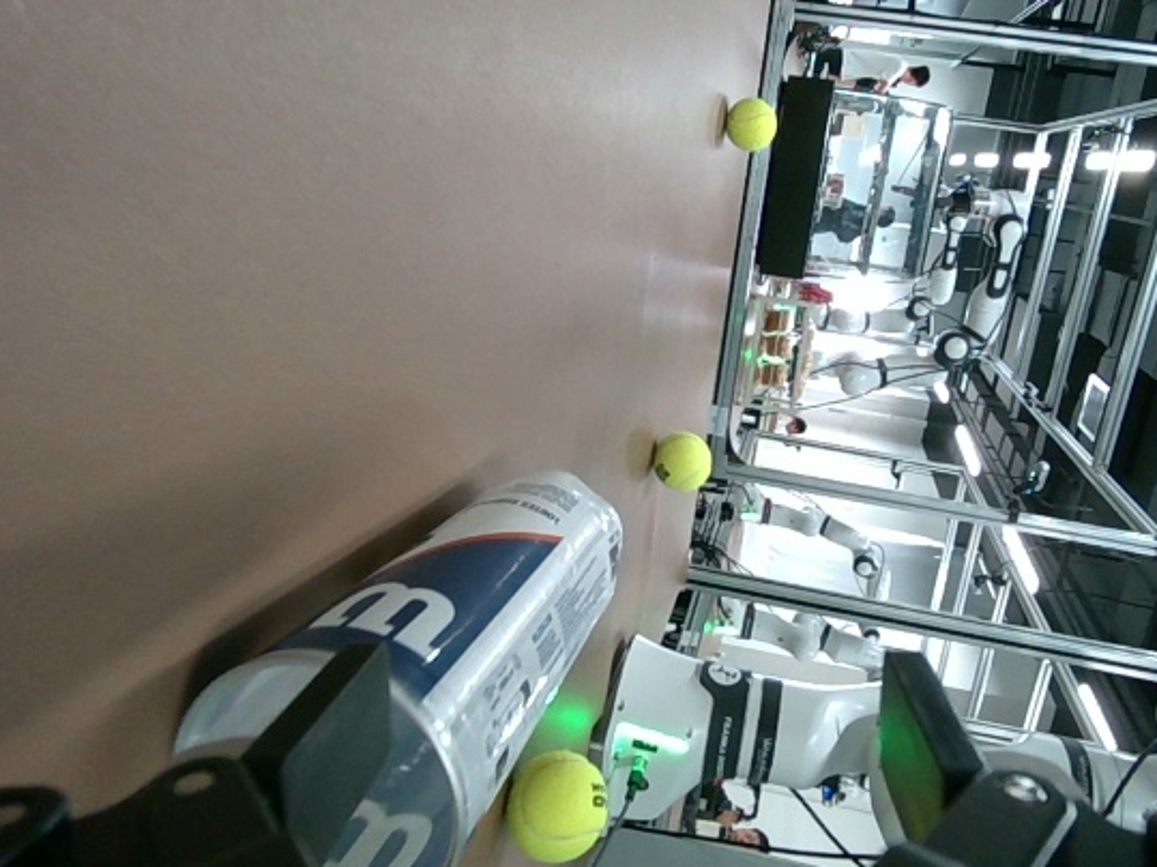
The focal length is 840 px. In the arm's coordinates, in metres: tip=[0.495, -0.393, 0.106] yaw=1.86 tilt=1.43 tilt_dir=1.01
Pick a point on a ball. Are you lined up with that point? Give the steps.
Ball: pixel (557, 803)
Where the gripper would land, going straight down: (122, 591)
Error right in the image ≈ 0.038 m
Error up in the image ≈ -0.414 m
Image right, in the arm's axes = (cos(yaw), sin(yaw)) = (cos(1.86), sin(1.86)) = (-0.285, 0.958)
Image up, in the arm's axes = (-sin(yaw), cos(yaw)) = (-0.958, -0.285)
Move = error right × image right + error up × image up = 0.038 × (-0.285, 0.958) + (-0.414) × (-0.958, -0.285) = (0.386, 0.154) m
Target = tip + move = (0.495, -0.393) + (0.386, 0.154) = (0.881, -0.239) m
Length of the move = √(0.386² + 0.154²) = 0.416 m
Lined up (within 0.02 m)? 0.416 ≥ 0.02, so no
